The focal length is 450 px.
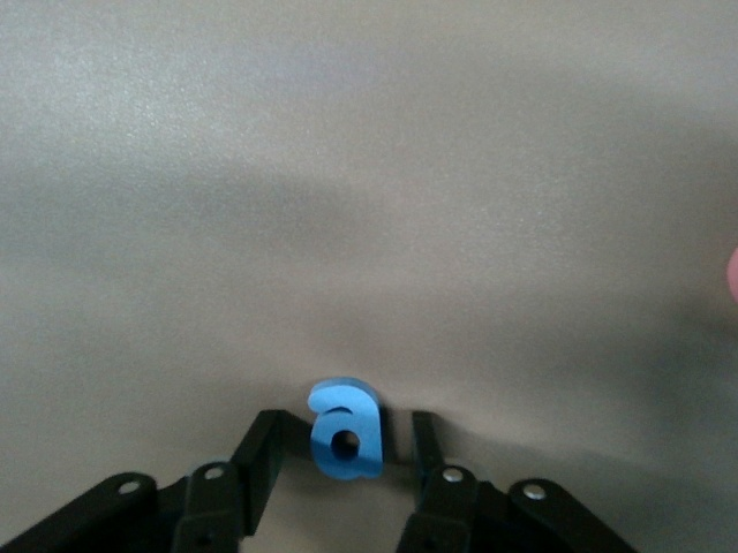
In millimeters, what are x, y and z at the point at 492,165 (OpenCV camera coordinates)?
(38, -37, 140)

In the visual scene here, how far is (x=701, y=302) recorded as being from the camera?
0.144m

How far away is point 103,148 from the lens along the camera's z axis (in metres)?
0.142

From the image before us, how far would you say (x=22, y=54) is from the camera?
0.456 feet

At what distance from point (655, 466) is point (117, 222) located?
0.651 ft

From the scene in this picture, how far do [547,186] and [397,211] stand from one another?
4.8 cm

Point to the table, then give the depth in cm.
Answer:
(369, 207), 14.3 cm

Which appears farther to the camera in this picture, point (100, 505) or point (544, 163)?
point (544, 163)

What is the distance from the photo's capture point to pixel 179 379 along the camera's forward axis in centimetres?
15.1

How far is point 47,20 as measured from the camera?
0.138 meters

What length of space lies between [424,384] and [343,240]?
0.181 ft

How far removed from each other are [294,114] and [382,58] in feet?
0.105

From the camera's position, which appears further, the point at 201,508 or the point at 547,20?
the point at 547,20

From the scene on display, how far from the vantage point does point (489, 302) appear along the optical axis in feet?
0.478

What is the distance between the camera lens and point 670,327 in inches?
5.74

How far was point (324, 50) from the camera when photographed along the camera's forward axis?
13.7 cm

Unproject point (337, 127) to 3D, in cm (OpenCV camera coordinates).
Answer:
(-1.1, -4.8, 14.0)

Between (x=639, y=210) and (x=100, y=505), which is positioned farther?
(x=639, y=210)
